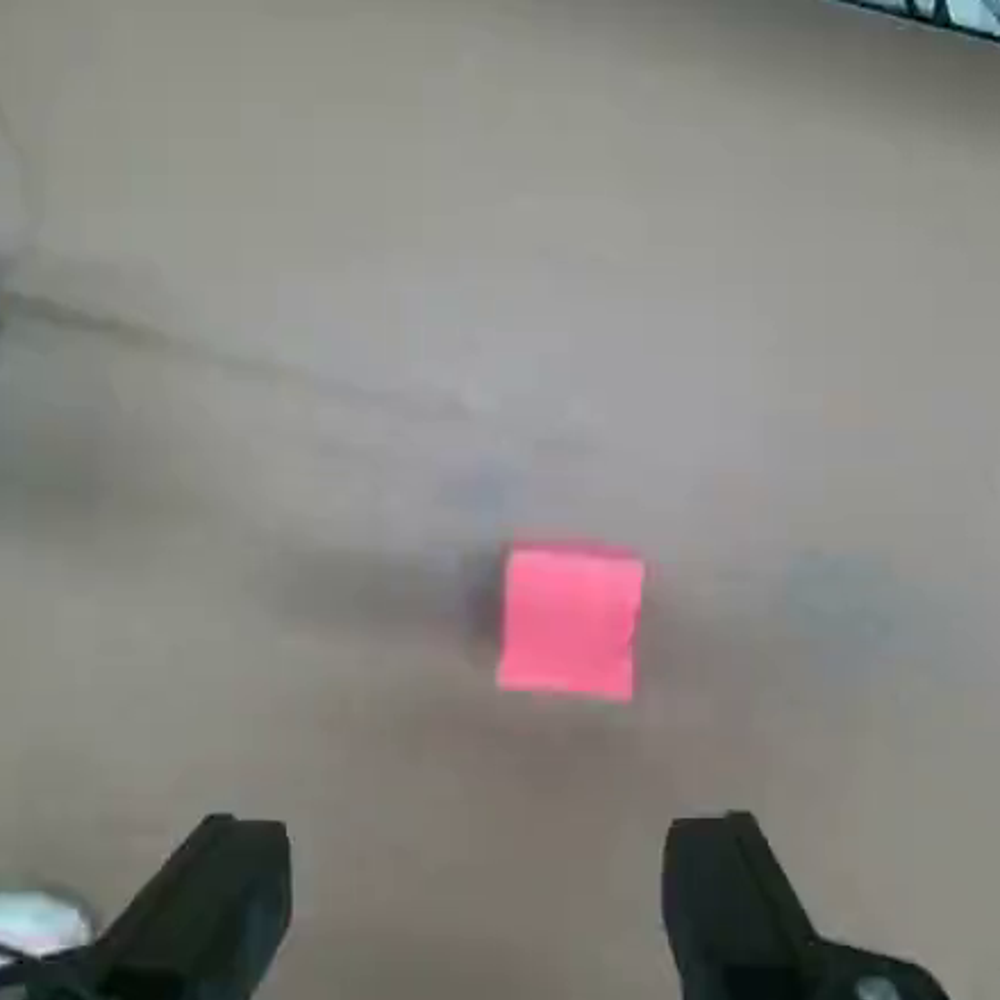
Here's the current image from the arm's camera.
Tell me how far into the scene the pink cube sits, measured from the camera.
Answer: Approximately 38.8 cm.
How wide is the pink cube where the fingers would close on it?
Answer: Approximately 5.7 cm.
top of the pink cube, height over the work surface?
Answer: Approximately 12.2 cm.
